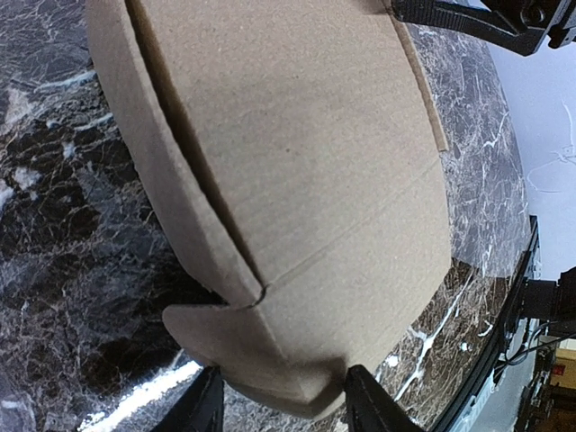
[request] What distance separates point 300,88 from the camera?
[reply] 78 mm
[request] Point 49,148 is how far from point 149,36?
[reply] 69 mm
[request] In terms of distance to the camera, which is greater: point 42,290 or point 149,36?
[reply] Point 42,290
